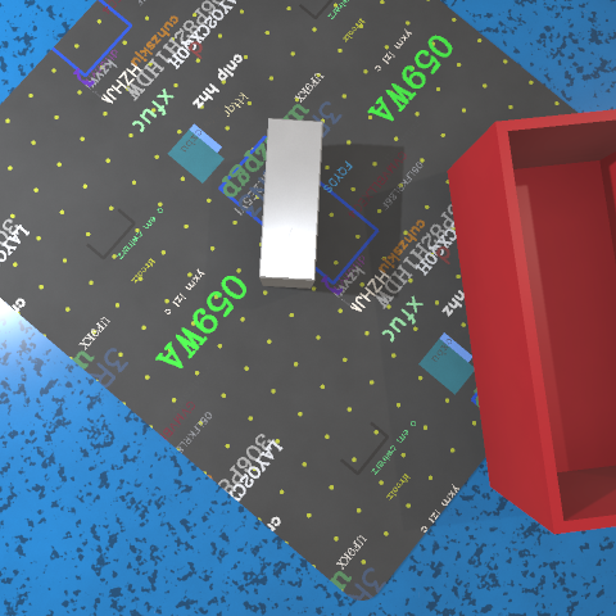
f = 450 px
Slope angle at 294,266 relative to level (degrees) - 0 degrees
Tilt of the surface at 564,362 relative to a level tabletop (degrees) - 0 degrees
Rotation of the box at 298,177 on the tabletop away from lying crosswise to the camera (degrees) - 87 degrees
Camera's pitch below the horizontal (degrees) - 86 degrees
